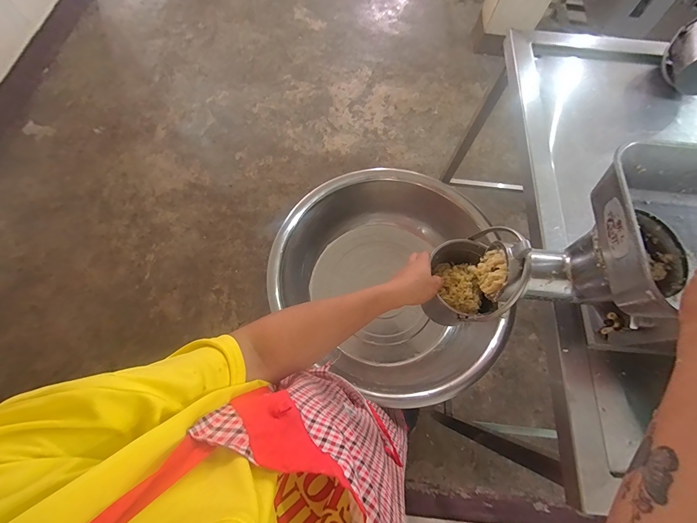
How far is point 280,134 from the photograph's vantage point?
165.2 cm

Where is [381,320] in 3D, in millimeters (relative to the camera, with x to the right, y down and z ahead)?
(98, 174, 876)

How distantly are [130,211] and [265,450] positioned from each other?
1.647 metres

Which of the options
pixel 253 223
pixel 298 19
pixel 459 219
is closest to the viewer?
pixel 459 219

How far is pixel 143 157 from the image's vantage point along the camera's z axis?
62.98 inches

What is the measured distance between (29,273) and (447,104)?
235.5 cm

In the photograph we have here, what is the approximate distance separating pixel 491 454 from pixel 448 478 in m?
0.193

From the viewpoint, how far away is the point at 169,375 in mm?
250

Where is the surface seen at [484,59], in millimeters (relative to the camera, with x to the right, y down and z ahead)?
(840, -1245, 1814)

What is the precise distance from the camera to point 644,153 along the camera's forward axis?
12.94 inches

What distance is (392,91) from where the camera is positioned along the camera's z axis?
175.8cm

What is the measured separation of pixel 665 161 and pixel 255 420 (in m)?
0.505

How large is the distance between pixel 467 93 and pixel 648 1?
839 mm

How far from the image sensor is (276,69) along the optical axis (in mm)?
1775

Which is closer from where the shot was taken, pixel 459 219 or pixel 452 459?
pixel 459 219

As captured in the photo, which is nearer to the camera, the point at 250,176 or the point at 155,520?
the point at 155,520

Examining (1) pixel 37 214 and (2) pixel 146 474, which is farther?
(1) pixel 37 214

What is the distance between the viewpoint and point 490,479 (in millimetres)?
1125

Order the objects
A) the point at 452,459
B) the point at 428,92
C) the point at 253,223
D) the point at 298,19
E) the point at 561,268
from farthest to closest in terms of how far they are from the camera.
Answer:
the point at 298,19, the point at 428,92, the point at 253,223, the point at 452,459, the point at 561,268

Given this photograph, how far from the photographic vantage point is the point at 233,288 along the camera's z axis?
1374 mm

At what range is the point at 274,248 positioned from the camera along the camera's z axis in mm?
748

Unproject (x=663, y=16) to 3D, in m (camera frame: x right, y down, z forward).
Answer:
(1.538, -1.197, 1.433)

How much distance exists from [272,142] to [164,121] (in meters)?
0.635
